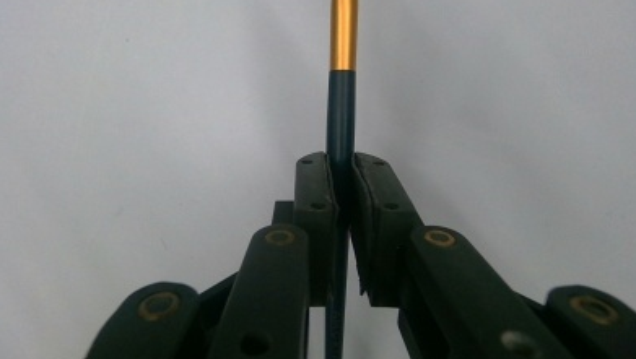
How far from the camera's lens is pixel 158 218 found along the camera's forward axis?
0.484 feet

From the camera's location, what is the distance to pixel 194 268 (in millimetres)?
146

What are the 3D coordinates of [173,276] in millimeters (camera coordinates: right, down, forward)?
(-61, 41, 146)

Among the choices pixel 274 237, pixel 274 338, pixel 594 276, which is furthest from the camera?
pixel 594 276

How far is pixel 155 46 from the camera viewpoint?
5.90 inches

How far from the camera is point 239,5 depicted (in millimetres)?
149

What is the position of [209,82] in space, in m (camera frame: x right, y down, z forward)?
(-0.046, -0.041, 0.148)

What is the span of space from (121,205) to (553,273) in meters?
0.179

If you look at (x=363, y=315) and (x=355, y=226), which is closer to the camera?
(x=355, y=226)

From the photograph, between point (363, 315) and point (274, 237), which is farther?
point (363, 315)

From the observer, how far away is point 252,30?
5.83 inches

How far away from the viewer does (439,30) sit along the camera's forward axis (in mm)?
145

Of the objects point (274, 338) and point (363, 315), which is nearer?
point (274, 338)

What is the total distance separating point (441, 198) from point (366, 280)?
7.5 cm

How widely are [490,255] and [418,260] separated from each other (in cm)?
9.1

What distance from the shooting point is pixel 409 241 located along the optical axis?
7.1 centimetres

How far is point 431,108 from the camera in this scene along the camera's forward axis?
0.472ft

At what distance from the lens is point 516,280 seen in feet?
0.460

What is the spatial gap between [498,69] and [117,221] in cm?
17.0

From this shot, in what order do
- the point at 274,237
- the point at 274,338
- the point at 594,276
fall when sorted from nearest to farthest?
the point at 274,338, the point at 274,237, the point at 594,276

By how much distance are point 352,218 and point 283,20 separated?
0.099 metres

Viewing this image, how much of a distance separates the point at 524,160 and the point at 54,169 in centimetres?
19.7

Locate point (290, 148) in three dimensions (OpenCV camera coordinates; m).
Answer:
(-0.012, -0.013, 0.146)
